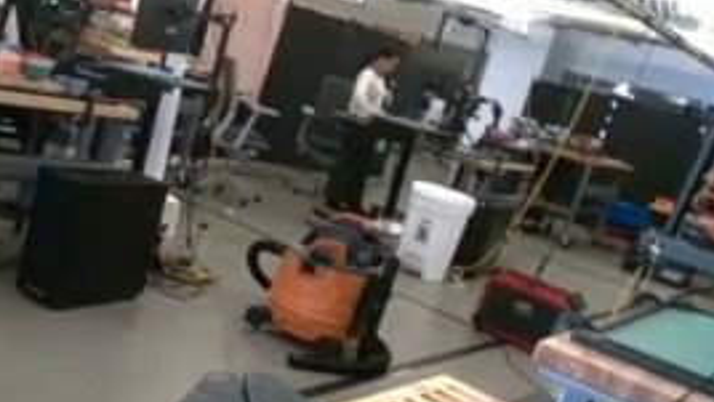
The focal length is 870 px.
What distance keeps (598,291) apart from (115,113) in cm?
307.3

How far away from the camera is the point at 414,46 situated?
5935mm

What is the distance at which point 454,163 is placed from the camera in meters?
5.907

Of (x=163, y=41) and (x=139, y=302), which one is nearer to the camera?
(x=139, y=302)

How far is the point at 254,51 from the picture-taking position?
5721 millimetres

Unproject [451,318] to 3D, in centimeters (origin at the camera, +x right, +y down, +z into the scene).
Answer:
(52.2, 68.4, 517.7)

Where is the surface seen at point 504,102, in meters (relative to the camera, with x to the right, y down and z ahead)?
(0.936, -0.640, 6.100)

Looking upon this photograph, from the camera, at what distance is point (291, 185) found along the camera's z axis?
6004 millimetres

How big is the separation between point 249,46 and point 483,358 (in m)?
2.521

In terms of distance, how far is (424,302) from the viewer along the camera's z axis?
5313mm

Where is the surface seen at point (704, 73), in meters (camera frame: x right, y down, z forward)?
(2.099, -0.776, 5.981)

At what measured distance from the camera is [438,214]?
551.8 cm

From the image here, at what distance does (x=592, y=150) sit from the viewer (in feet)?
19.637

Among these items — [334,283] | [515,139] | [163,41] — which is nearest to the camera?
[334,283]

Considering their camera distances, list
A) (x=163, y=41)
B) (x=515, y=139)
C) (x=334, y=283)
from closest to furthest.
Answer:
(x=334, y=283) < (x=163, y=41) < (x=515, y=139)

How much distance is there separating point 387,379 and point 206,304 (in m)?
1.003

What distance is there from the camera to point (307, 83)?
5.860 metres

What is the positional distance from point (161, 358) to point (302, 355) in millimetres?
725

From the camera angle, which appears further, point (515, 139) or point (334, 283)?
point (515, 139)

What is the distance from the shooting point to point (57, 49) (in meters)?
4.229

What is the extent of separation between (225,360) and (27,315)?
34.13 inches

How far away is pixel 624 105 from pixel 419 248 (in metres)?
1.617
